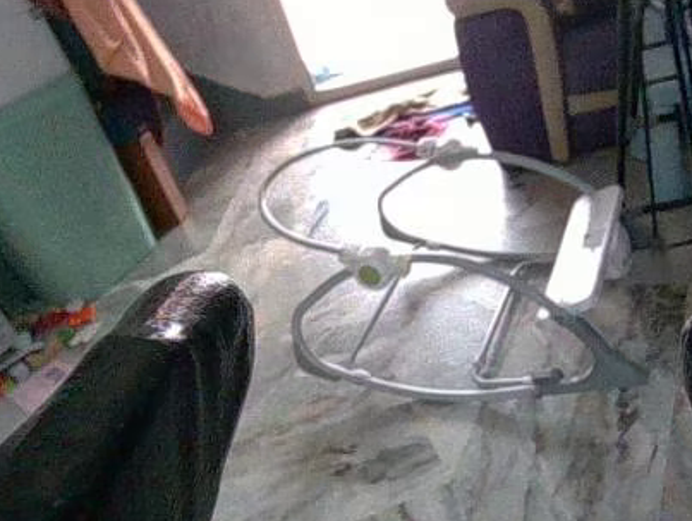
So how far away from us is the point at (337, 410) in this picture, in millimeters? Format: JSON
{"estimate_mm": 1266}
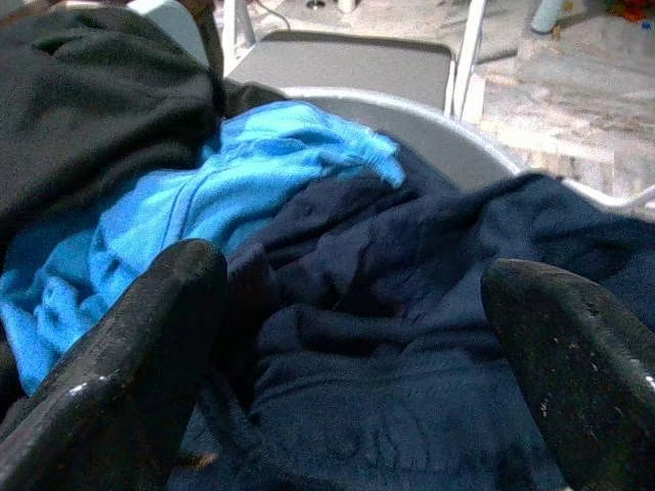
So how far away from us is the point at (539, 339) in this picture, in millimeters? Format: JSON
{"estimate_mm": 81}
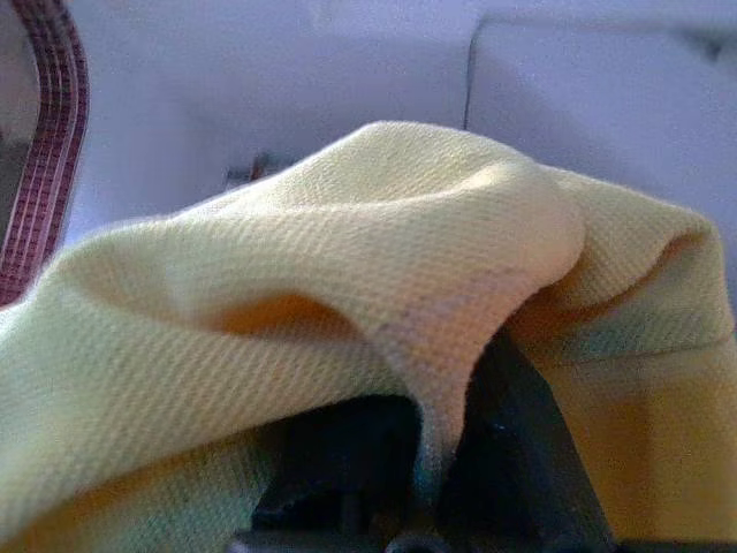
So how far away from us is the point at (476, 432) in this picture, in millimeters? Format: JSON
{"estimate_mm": 60}
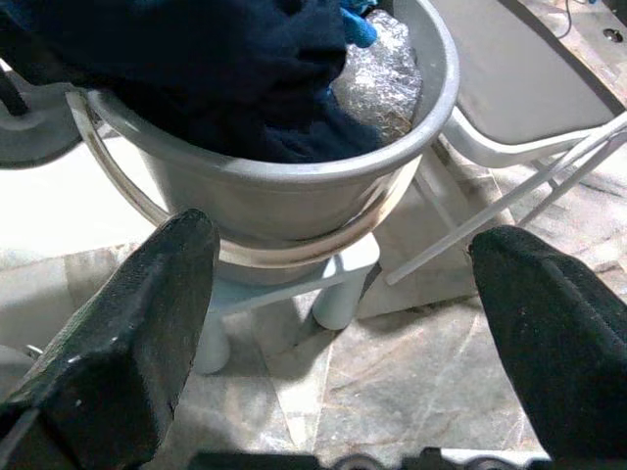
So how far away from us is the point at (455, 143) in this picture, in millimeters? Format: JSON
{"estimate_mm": 601}
